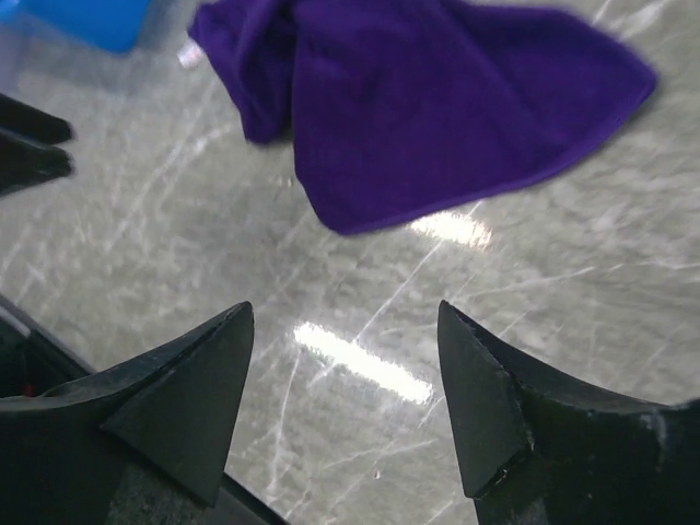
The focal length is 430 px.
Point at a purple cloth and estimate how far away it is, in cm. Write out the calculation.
Pixel: (423, 106)
Edge pixels: (242, 117), (628, 117)
Size in pixels = 628 - 242 = 386 px
True size ≈ 29.5 cm
Distance from the camera = focal length · true size / size in pixels = 430 · 29.5 / 386 = 32.9 cm
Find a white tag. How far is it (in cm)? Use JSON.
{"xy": [190, 55], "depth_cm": 45.3}
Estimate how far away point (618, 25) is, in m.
0.281
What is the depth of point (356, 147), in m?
0.335
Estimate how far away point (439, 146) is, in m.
0.317
